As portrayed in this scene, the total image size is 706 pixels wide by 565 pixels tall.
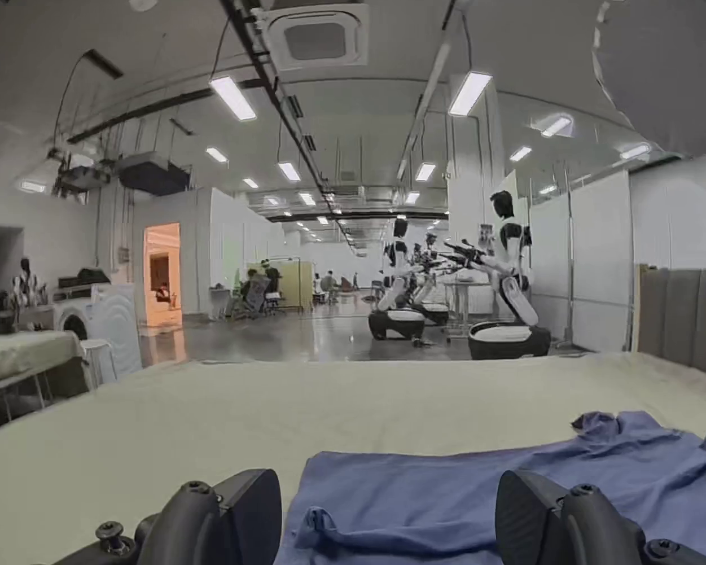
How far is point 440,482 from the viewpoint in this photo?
13.48 inches

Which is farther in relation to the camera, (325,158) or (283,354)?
(325,158)

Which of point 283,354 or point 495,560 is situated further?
point 283,354

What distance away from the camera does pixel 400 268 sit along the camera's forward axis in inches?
159.04

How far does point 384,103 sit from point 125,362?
7.491 m

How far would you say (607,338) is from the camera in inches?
94.01

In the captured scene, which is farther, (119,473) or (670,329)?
(670,329)

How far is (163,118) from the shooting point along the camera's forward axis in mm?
6822

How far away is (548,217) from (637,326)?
10.107ft

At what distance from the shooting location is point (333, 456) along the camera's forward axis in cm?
42.7

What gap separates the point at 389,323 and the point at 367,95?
578.0 cm

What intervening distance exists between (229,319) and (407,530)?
296.00 inches

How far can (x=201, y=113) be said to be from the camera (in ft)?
23.110

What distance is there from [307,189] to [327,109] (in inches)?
91.20

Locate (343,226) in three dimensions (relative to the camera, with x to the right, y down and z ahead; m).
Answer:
(-0.273, -1.539, 8.677)

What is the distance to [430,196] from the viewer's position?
29.513 feet

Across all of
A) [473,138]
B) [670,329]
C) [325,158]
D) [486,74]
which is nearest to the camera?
[670,329]

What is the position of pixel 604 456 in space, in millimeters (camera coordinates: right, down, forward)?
(384, 254, 334)

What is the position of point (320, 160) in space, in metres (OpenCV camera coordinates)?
(-1.000, -3.647, 9.209)

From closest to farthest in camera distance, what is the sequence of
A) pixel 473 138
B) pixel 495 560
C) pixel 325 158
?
pixel 495 560 < pixel 473 138 < pixel 325 158

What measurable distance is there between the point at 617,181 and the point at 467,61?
4.722 meters

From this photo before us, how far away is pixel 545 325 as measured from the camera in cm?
365.4

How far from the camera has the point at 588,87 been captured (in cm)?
497.8
